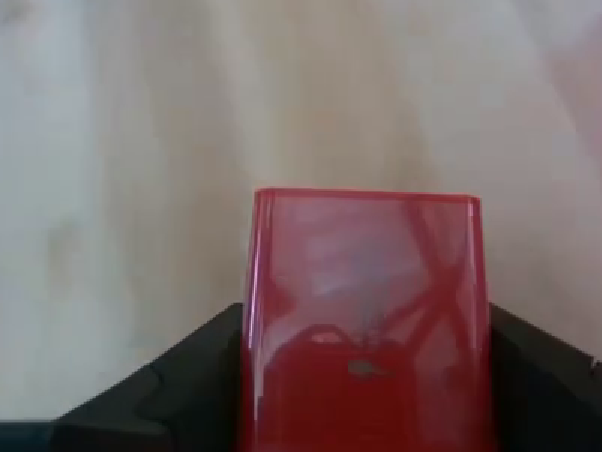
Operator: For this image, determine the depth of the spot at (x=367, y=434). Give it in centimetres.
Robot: 7.7 centimetres
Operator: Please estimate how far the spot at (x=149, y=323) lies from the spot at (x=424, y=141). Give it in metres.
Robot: 0.083 metres
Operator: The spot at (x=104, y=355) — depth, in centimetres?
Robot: 11.2 centimetres
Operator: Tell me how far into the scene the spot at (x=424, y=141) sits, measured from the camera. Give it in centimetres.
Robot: 12.9 centimetres
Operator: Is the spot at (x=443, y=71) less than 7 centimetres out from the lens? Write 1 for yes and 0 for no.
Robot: 0
